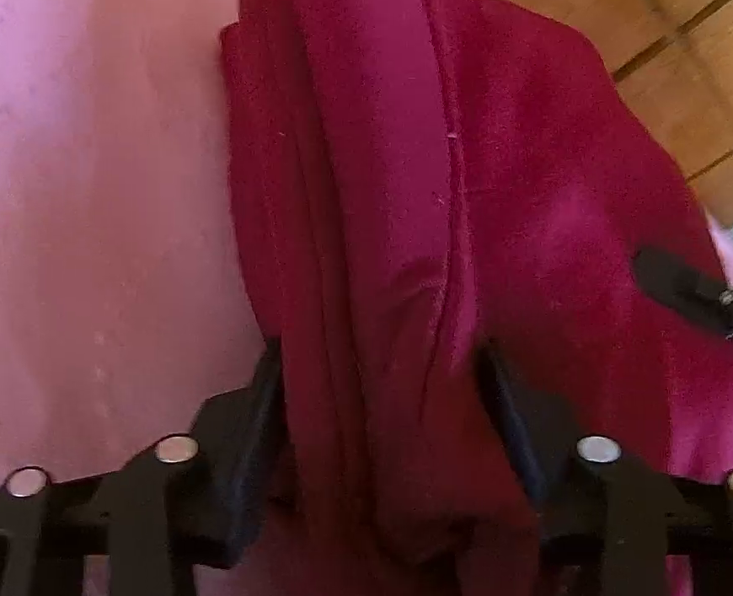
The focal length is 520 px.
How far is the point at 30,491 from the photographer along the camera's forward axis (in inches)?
2.77

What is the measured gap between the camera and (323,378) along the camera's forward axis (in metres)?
0.11

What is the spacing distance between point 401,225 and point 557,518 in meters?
0.06

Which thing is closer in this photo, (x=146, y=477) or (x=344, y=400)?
(x=146, y=477)

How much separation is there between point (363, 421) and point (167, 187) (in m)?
0.09

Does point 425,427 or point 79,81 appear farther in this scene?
point 79,81

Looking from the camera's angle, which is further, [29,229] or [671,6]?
[671,6]

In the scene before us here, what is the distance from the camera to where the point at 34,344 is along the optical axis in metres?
0.10

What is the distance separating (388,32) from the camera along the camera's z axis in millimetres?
118

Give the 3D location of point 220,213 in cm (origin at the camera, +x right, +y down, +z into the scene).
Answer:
(-4.5, -2.5, 15.4)

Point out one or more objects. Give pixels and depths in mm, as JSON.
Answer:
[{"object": "crimson garment", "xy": [431, 167], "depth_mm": 113}]

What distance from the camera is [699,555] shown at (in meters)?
0.07

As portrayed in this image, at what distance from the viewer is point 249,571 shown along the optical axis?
0.11 meters

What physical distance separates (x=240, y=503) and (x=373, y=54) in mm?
100

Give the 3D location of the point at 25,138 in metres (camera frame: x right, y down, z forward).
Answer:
(-0.094, -0.040, 0.115)

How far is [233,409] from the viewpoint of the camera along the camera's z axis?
97 millimetres

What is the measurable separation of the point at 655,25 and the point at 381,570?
0.64 m

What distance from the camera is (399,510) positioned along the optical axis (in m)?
0.10
